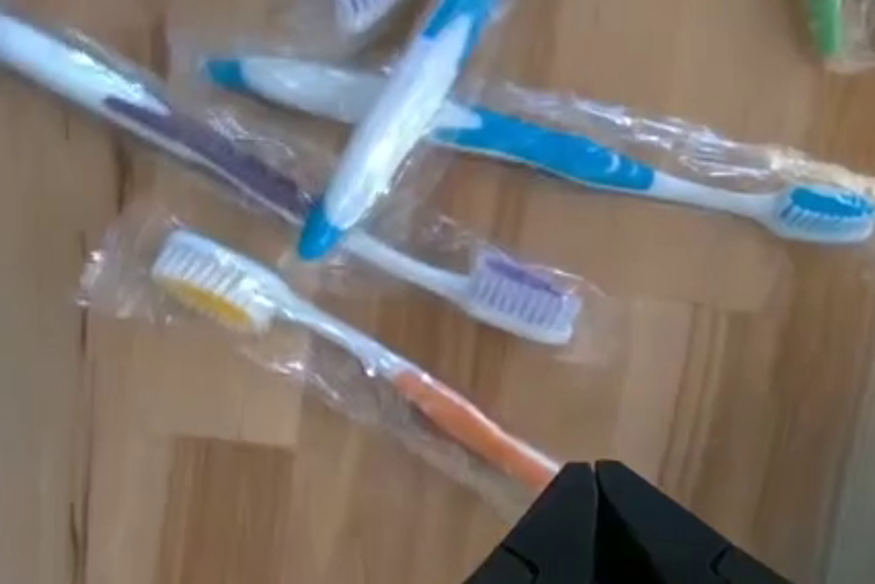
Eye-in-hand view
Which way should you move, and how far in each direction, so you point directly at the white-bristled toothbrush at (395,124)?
left 4.7 centimetres and up 5.5 centimetres
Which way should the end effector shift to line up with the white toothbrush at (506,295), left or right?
left
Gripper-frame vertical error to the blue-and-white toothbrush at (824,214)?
up 3.1 centimetres
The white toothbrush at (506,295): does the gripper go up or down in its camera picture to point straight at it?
up
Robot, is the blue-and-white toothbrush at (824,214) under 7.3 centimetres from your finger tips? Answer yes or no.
no
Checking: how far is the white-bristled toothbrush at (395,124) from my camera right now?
around 16.5 centimetres
